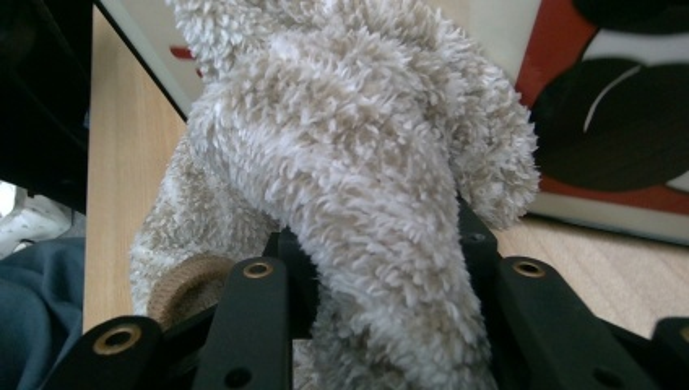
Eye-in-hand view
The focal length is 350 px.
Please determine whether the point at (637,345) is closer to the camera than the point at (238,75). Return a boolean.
true
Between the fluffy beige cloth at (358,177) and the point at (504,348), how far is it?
around 0.043 m
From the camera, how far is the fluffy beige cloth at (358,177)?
around 0.074 m
